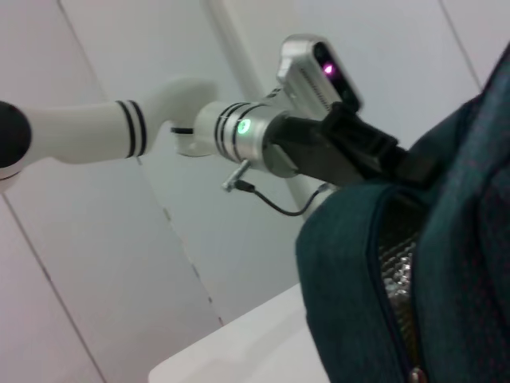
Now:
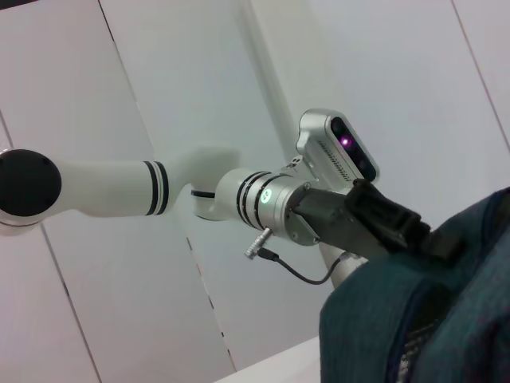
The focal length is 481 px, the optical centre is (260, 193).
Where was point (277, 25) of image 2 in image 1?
out of view
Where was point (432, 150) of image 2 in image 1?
[399, 86]
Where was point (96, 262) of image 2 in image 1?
[74, 241]
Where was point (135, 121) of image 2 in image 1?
[96, 94]
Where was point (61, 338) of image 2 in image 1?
[49, 321]
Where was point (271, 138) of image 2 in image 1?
[238, 97]
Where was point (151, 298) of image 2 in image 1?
[135, 270]
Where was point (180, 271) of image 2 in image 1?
[161, 241]
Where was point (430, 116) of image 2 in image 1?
[395, 52]
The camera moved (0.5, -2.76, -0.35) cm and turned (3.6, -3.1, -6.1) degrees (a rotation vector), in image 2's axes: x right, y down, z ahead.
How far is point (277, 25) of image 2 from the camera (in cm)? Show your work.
Match in image 1: out of view, so can't triangulate
Depth by eye ≈ 118.4 cm
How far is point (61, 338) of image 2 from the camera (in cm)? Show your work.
Match in image 1: (49, 321)
Lens distortion: small
With the camera's turn undone = (49, 321) rotated by (-3.6, 3.1, 6.1) degrees = (62, 329)
Disparity in y = 329 − 338 = -9 px, too small to triangulate
Depth by eye ≈ 137.8 cm
